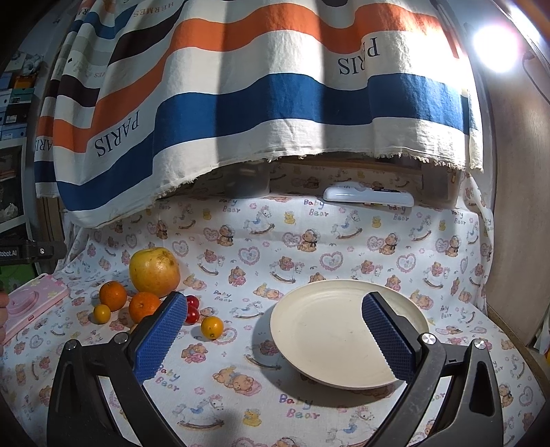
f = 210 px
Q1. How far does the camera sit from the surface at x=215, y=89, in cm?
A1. 23.8 cm

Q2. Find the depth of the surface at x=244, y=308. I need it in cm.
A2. 28.6 cm

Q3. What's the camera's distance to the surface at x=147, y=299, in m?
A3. 0.226 m

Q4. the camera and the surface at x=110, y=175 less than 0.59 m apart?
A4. yes

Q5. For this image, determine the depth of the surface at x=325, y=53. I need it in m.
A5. 0.241 m

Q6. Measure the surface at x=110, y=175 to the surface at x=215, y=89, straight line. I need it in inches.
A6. 9.6 in

